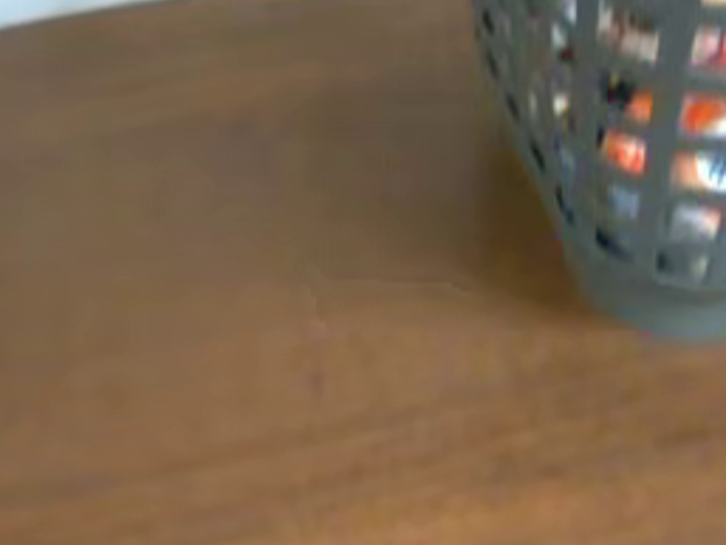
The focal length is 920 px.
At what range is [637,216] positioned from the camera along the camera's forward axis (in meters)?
0.330

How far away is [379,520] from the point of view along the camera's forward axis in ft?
1.059

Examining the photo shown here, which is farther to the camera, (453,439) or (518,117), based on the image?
(518,117)

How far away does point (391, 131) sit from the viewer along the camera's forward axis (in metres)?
0.487

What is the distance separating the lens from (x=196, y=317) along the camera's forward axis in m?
0.399

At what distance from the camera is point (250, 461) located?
344 mm

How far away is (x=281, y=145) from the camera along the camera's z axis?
19.05 inches

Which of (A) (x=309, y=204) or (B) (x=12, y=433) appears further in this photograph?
(A) (x=309, y=204)

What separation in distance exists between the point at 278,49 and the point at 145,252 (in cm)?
18.2

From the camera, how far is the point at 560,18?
309mm

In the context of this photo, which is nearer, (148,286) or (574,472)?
(574,472)

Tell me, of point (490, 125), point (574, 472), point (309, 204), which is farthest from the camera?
point (490, 125)

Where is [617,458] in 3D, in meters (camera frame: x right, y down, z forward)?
(0.091, 0.067, 0.336)

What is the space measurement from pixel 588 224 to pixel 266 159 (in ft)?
0.611

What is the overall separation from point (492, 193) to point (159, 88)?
21.3 cm

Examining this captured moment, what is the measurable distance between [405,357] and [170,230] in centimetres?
13.9

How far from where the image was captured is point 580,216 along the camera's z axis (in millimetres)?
360

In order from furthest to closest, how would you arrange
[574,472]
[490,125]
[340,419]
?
[490,125] → [340,419] → [574,472]

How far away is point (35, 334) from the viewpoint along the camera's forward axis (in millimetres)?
398

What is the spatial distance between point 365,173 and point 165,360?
14.5cm

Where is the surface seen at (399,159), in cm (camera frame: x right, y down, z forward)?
(1.8, -5.7, 46.9)

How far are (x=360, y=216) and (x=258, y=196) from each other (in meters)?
0.054

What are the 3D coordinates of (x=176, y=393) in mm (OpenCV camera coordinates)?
(-76, 50, 369)
